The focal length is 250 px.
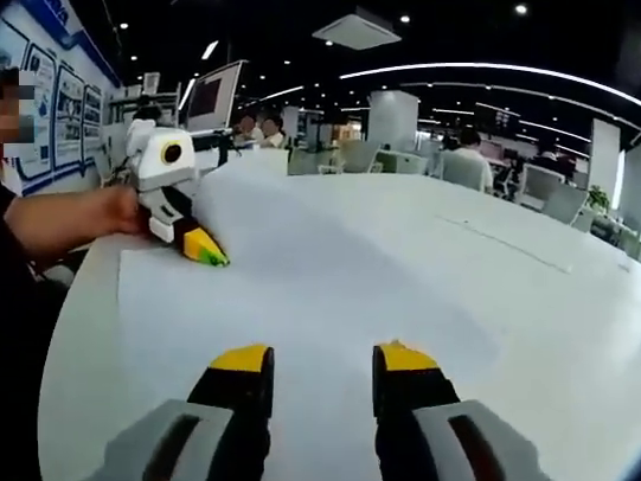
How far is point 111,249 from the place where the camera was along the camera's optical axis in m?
0.228

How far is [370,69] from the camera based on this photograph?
161.20 inches

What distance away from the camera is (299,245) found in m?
0.283

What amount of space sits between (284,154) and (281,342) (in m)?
2.054

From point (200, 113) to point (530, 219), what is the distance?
3.747 ft

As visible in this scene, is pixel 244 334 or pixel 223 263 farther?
pixel 223 263

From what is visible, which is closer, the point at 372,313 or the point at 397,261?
the point at 372,313

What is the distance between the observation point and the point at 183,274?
206mm

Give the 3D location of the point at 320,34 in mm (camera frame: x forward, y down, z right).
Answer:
(2529, -2769, -7)

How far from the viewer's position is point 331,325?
166 mm

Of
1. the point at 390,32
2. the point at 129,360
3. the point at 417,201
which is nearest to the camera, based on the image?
the point at 129,360

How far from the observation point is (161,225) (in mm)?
233

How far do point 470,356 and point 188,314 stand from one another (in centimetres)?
19.9

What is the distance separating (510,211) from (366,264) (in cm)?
64.4

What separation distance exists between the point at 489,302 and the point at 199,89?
1.055 metres

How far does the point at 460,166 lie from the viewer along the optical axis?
80.27 inches

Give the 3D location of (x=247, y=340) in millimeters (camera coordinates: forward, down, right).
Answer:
(144, 63, -46)

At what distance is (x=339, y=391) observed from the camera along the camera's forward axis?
11.4cm

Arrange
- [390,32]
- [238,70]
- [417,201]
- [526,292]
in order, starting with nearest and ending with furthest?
[526,292], [417,201], [238,70], [390,32]

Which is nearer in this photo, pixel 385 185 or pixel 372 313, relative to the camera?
pixel 372 313

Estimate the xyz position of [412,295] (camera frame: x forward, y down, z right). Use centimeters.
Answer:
(20.3, 4.8, 8.0)

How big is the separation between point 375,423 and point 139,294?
0.196 meters

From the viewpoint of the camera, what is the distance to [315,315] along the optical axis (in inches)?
6.85
